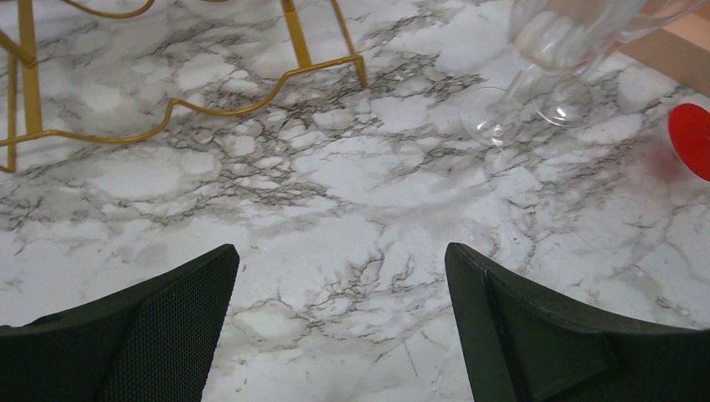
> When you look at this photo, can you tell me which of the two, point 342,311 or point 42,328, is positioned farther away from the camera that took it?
Point 342,311
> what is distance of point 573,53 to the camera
~229 millimetres
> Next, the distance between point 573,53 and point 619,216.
~186 millimetres
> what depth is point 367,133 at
~354 millimetres
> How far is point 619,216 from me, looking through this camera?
~336 millimetres
